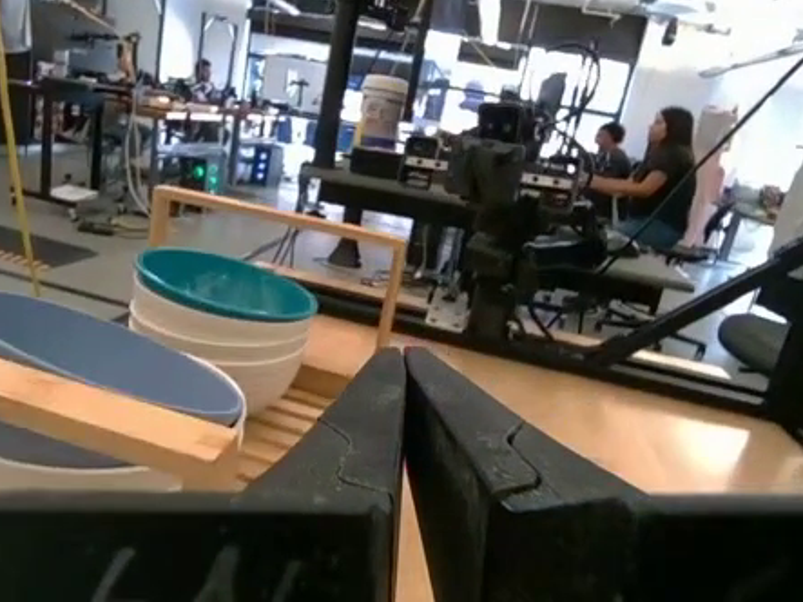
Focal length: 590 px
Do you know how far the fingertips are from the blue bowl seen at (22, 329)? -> About 0.272 m.
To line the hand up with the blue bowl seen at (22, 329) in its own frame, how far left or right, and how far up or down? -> Shift 0.185 m to the left and 0.074 m down.
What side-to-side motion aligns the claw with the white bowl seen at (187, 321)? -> 0.128 m to the left, more or less.
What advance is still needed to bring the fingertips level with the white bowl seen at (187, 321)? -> About 0.288 m along the axis.
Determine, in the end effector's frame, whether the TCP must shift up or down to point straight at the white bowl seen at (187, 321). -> The gripper should go down.
